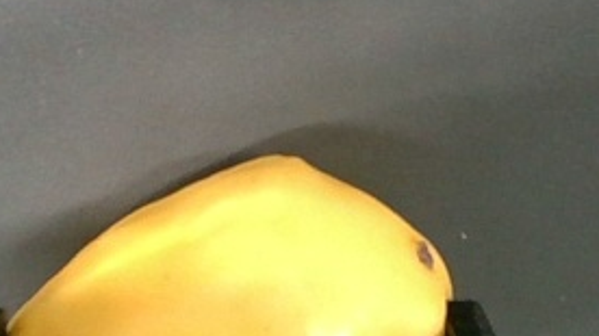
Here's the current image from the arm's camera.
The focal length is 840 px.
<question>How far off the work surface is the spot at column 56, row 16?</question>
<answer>0.0 inches</answer>
